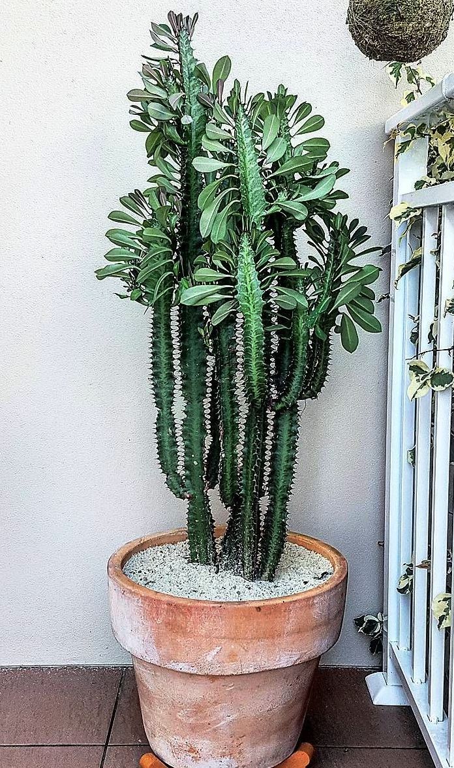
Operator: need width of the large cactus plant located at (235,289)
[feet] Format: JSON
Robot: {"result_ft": 1.4}
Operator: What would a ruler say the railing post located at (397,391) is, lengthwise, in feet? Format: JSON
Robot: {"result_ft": 3.2}
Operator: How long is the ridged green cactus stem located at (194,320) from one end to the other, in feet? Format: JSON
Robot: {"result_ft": 2.8}
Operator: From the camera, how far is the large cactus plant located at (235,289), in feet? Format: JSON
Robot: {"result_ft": 5.8}
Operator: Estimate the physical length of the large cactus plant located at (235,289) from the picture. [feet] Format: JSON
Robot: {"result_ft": 2.9}
